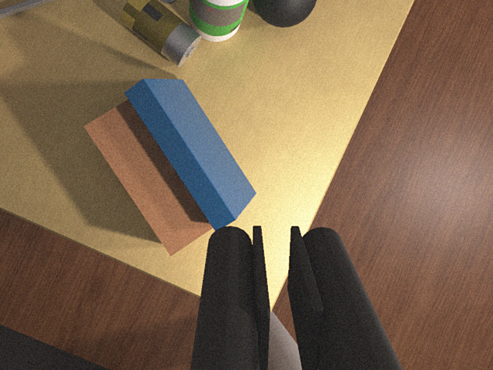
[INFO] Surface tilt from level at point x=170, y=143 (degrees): 23
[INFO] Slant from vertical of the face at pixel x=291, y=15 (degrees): 27
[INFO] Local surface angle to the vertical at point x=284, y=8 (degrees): 41
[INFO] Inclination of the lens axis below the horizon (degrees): 82
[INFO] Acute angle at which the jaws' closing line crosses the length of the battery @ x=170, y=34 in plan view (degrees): 36
